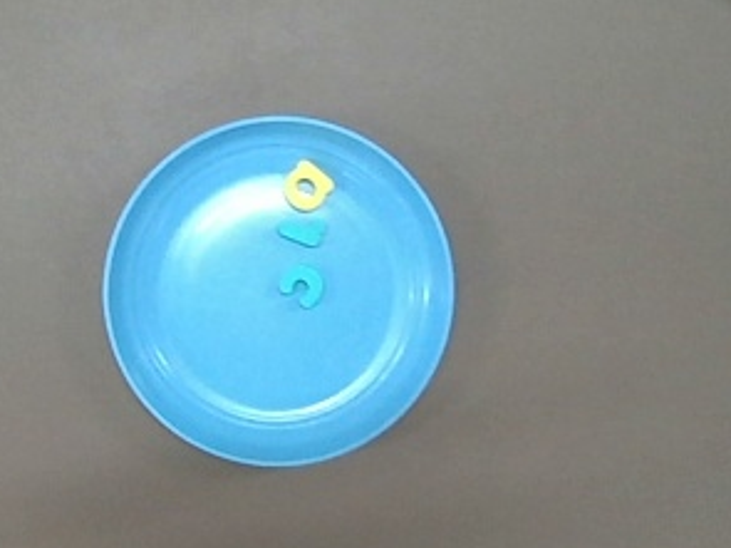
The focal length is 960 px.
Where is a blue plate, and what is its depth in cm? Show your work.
Pixel: (278, 286)
Edges: (105, 291), (452, 291)
Size in pixels = 452 - 105 = 347 px
Real size ≈ 19.6 cm
Depth = focal length × real size / size in pixels = 960 × 19.6 / 347 = 54.2 cm
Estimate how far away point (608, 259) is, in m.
0.566
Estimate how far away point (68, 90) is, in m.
0.552
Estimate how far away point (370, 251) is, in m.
0.557
